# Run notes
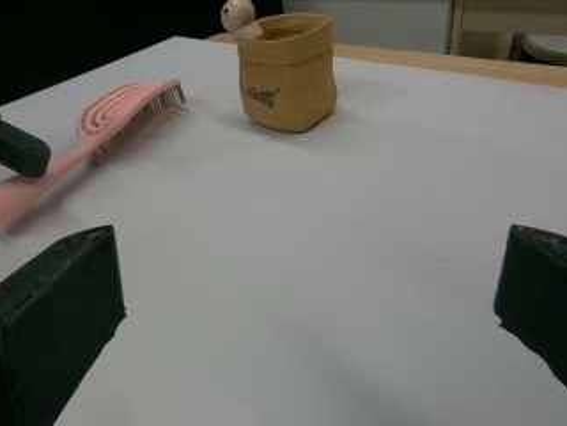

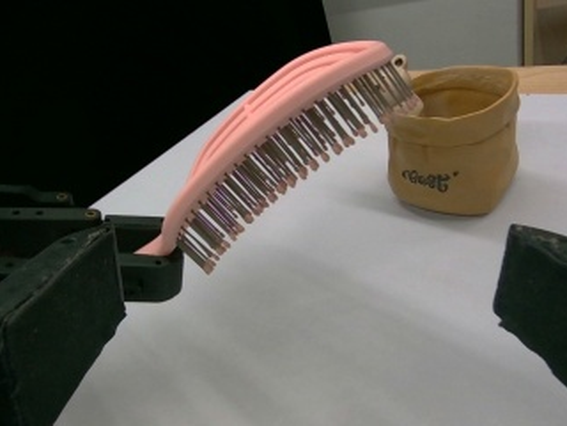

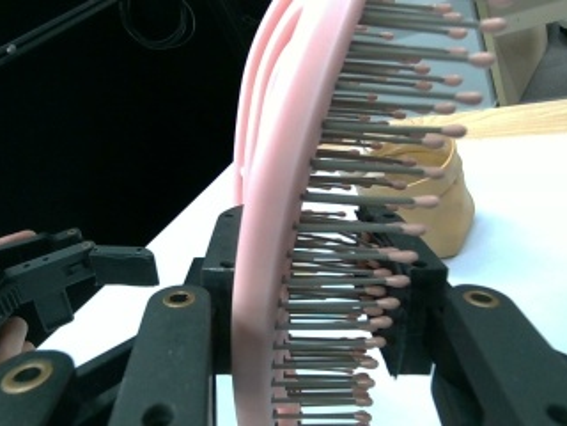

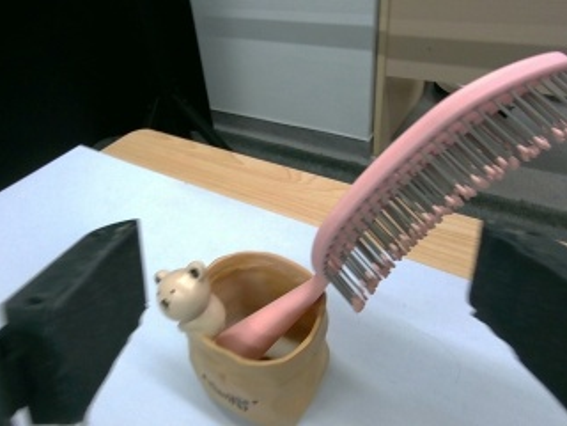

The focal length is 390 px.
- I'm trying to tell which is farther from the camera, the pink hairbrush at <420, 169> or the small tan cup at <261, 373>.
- the small tan cup
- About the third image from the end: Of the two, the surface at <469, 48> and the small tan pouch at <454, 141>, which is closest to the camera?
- the small tan pouch at <454, 141>
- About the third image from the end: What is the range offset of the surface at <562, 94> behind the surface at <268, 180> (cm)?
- 16.9 cm
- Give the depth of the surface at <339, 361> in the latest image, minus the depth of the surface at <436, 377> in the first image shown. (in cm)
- 10.1 cm
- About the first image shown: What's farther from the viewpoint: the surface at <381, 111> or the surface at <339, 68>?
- the surface at <339, 68>
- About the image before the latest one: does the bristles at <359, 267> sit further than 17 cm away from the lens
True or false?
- false
